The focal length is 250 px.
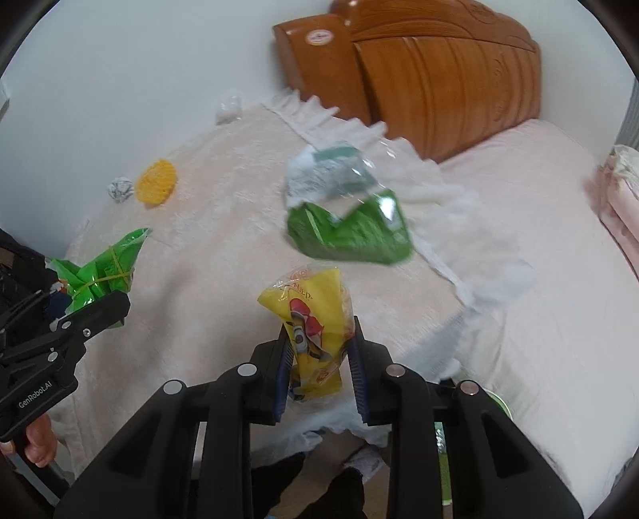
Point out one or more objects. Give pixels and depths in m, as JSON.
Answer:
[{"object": "wooden headboard", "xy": [431, 76], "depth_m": 0.451}, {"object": "yellow snack packet", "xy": [315, 319], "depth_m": 0.099}]

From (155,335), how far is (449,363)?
0.35 m

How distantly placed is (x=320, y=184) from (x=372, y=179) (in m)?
0.06

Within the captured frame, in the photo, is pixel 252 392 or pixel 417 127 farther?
pixel 417 127

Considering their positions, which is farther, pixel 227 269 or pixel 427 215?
pixel 227 269

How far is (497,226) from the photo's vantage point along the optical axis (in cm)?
19.5

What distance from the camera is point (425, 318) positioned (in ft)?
0.62

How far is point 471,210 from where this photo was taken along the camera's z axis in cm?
21.0

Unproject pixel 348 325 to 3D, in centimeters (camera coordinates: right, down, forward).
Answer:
(1.2, 2.7, 10.2)

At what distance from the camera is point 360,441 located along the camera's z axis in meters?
0.77

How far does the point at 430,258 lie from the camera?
0.21m

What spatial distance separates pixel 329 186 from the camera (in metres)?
0.26

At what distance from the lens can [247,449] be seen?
48 mm

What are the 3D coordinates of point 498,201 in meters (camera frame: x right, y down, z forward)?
(0.550, -0.187, 0.589)

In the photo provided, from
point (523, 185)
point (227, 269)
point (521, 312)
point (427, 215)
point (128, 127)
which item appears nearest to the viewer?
point (427, 215)

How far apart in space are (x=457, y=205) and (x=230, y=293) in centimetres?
24.6

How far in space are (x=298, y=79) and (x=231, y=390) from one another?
54.4 centimetres

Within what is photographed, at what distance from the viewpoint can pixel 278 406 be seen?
0.226ft
